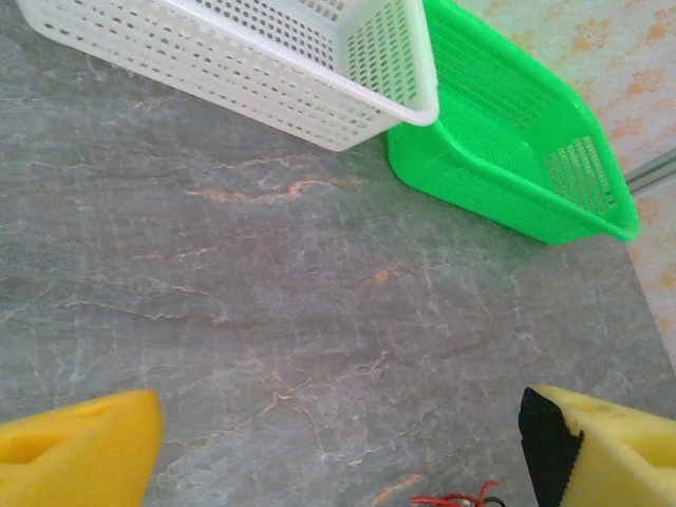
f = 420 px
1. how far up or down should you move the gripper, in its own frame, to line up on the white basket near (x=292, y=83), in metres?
up 0.052 m
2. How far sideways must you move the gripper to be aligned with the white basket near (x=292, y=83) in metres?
left 0.036 m
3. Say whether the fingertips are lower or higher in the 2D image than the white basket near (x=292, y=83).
lower
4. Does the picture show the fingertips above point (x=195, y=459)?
yes
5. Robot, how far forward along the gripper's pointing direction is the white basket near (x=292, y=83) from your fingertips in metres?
0.267 m
